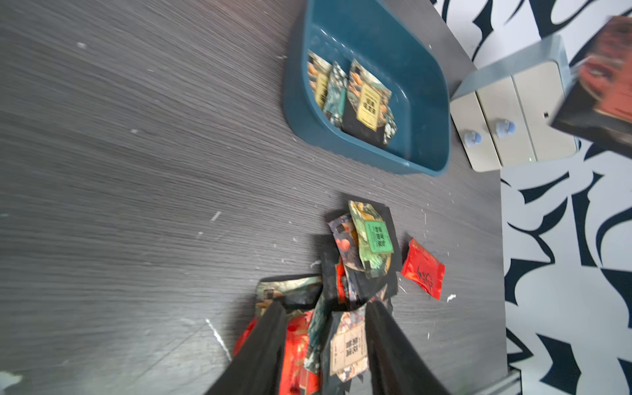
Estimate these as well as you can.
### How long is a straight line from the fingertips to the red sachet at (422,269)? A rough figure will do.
I'd put it at 29 cm.

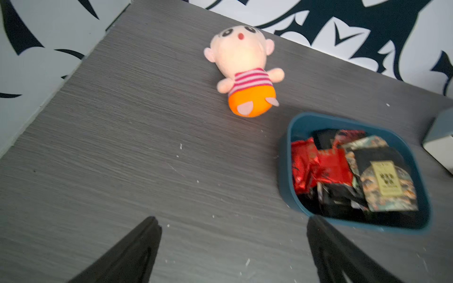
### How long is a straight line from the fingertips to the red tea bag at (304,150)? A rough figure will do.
I'd put it at 22 cm.

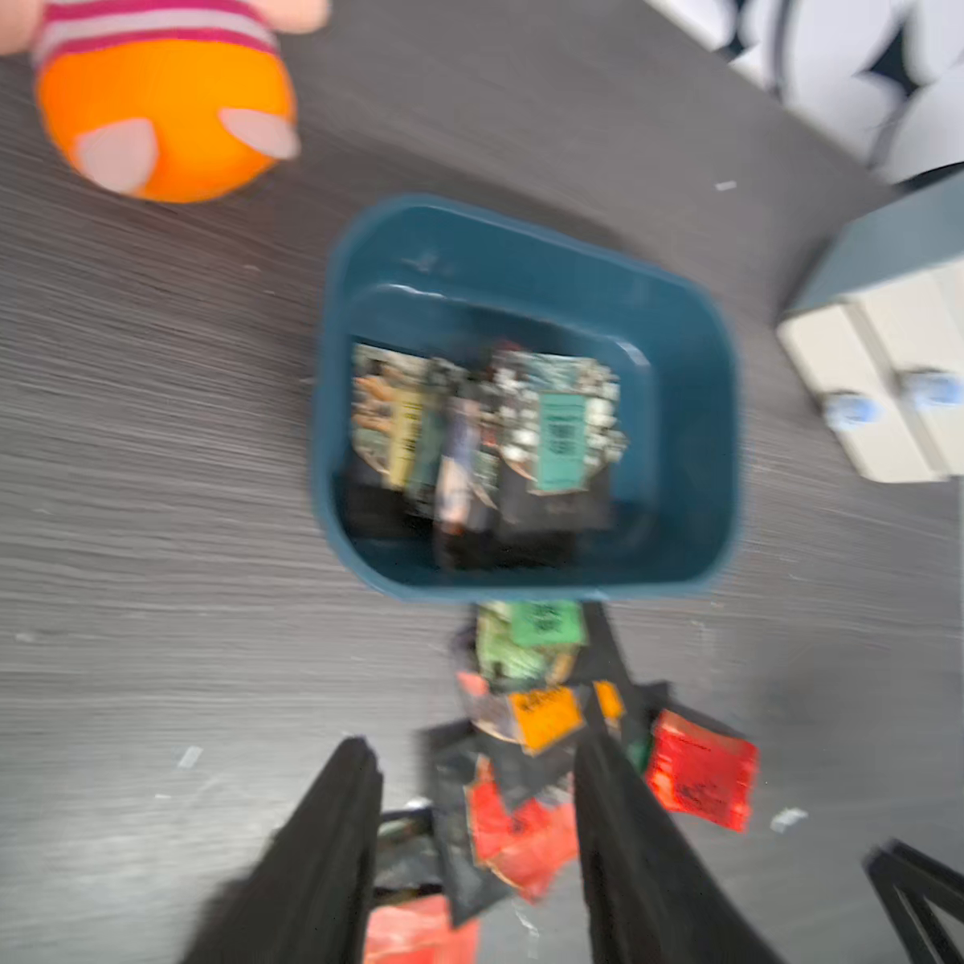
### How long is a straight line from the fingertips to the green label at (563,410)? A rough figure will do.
I'd put it at 22 cm.

